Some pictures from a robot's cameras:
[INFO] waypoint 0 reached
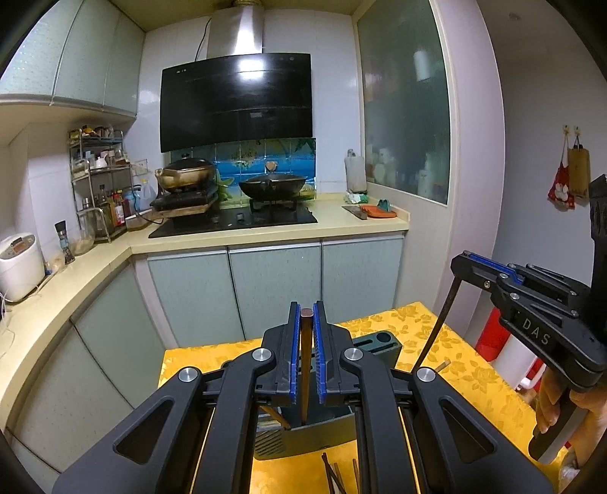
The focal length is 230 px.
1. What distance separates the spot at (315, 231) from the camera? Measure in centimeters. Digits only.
88.0
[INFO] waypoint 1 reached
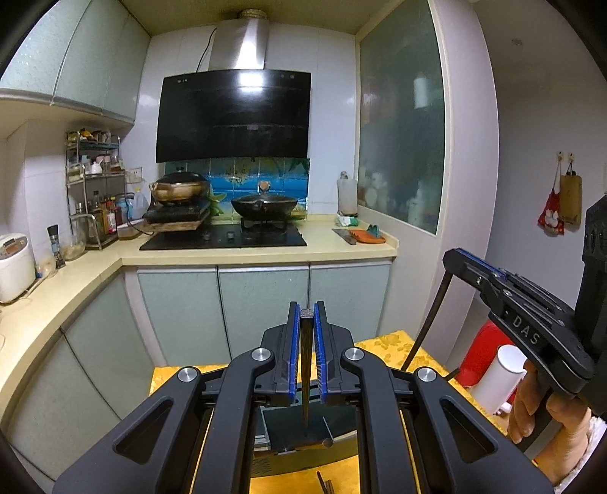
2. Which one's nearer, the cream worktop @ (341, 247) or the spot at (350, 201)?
cream worktop @ (341, 247)
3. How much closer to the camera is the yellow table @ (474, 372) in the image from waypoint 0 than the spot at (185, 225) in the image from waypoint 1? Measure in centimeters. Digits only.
53.1
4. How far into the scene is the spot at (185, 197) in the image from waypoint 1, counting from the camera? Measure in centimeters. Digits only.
92.3
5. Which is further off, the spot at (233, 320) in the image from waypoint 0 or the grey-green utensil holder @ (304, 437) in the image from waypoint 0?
spot at (233, 320) in the image from waypoint 0
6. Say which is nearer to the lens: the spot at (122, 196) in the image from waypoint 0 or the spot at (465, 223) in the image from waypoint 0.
spot at (465, 223) in the image from waypoint 0
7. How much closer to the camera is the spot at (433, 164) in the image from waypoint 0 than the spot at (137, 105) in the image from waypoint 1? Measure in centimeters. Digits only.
22.8
